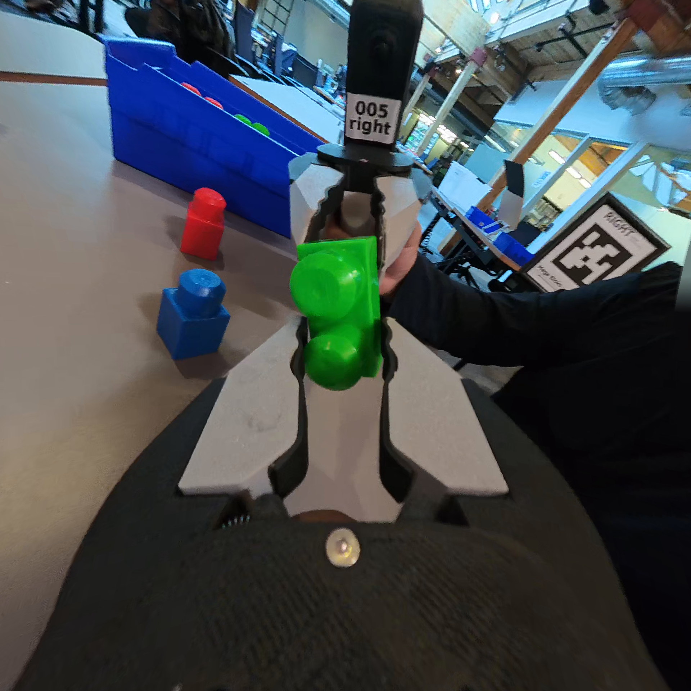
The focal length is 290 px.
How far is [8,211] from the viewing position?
0.208m

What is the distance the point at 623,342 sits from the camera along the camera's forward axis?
0.359 m

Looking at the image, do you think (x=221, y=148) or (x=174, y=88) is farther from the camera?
(x=221, y=148)

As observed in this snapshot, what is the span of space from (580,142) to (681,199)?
150.9cm

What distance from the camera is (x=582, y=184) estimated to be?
463.0cm

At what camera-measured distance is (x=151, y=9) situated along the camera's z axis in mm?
2532

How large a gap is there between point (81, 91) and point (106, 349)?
1.535ft

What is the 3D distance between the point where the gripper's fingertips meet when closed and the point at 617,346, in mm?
401

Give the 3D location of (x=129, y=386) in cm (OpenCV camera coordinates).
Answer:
(-12.7, 2.4, 17.0)

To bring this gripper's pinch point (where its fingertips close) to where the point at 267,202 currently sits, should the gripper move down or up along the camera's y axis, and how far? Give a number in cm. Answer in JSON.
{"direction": "up", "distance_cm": 16.9}

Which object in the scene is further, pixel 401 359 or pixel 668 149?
pixel 668 149

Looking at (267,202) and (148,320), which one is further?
(267,202)

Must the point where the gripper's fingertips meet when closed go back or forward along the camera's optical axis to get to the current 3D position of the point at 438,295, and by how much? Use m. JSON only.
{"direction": "forward", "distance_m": 0.245}

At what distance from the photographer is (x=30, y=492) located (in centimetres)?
12.1

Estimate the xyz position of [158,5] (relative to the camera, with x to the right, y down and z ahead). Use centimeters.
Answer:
(-157.0, -284.6, 243.0)

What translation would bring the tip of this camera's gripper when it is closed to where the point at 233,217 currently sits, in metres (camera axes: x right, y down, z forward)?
(-0.144, -0.150, 0.222)

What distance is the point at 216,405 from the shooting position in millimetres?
83

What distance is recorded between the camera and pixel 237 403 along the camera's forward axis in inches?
3.31

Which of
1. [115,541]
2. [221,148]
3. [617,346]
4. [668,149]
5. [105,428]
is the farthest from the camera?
[668,149]

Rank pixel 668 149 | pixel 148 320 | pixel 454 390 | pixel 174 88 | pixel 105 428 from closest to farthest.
1. pixel 454 390
2. pixel 105 428
3. pixel 148 320
4. pixel 174 88
5. pixel 668 149

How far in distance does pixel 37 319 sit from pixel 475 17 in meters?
7.770

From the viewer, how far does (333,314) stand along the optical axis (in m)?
0.114

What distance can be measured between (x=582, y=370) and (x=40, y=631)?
50.1 cm

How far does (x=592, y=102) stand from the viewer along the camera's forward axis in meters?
4.091

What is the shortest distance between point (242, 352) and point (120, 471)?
0.109 metres

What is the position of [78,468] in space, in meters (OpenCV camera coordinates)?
(-0.124, 0.057, 0.134)

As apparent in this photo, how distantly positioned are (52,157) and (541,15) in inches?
249.87
